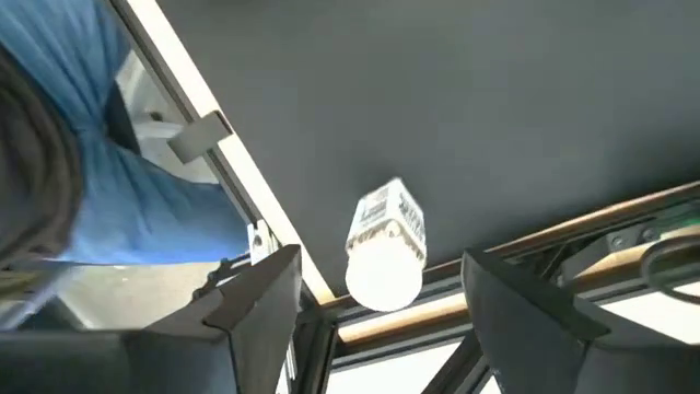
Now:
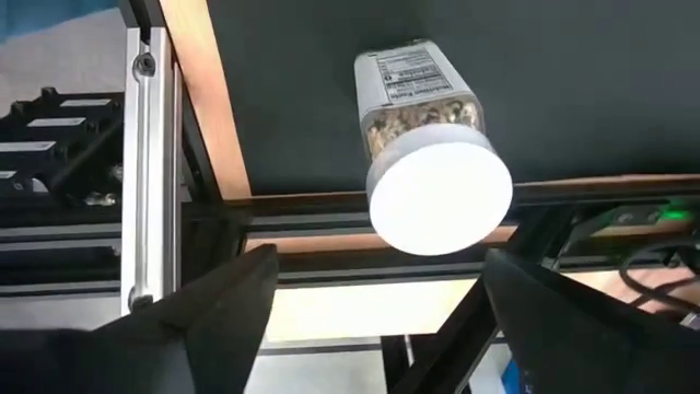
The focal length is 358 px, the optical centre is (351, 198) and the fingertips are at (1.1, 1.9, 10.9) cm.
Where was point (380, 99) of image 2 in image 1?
[355, 230]
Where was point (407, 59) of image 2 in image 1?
[377, 198]
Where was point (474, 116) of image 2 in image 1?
[394, 229]
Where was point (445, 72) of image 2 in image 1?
[388, 204]
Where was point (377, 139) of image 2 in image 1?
[351, 253]
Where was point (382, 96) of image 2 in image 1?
[357, 228]
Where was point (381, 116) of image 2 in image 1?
[351, 242]
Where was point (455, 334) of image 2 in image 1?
[459, 365]
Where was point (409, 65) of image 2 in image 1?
[376, 202]
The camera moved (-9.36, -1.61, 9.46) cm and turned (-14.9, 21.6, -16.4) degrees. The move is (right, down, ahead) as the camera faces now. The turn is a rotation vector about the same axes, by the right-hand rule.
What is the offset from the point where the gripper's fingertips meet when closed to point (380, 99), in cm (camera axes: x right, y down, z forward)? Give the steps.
Same point in image 1: (355, 230)
Lens distortion: small
With the camera's turn undone = (355, 230) rotated by (14.9, -21.6, 16.4) degrees = (218, 114)
Disparity in x = 218 - 380 = -162 px
Pixels from centre = 218 - 351 = -133 px
Depth = (focal length · move right - pixels from centre · move ahead) / disparity = (358 · (-9.36) - (-133) · 9.46) / (-162) = (-3350.88 - (-1258.18)) / (-162) = -2092.7 / (-162) = 12.9 cm
Right of the camera = (x - centre x) · depth / focal length = (380 - 351) · 12.9 / 358 = 1.0 cm
Down from the camera = (y - centre y) · depth / focal length = (99 - 198) · 12.9 / 358 = -3.6 cm
Offset = (right, down, depth) - fingertips = (1.0, -3.6, 12.9) - (1.1, 1.9, 10.9) = (-0.1, -5.5, 2.0) cm
Between the fingers? no
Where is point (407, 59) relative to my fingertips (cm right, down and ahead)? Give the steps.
Same point in image 1: (377, 198)
Lens distortion: small
With the camera's turn undone = (377, 198) rotated by (14.9, -21.6, 16.4) degrees = (251, 88)
Disparity in x = 251 - 407 = -156 px
Pixels from centre = 251 - 351 = -100 px
Depth = (focal length · move right - pixels from centre · move ahead) / disparity = (358 · (-9.36) - (-100) · 9.46) / (-156) = (-3350.88 - (-946)) / (-156) = -2404.88 / (-156) = 15.4 cm
Right of the camera = (x - centre x) · depth / focal length = (407 - 351) · 15.4 / 358 = 2.4 cm
Down from the camera = (y - centre y) · depth / focal length = (59 - 198) · 15.4 / 358 = -6.0 cm
Offset = (right, down, depth) - fingertips = (2.4, -6.0, 15.4) - (1.1, 1.9, 10.9) = (1.3, -7.9, 4.5) cm
Between the fingers? no
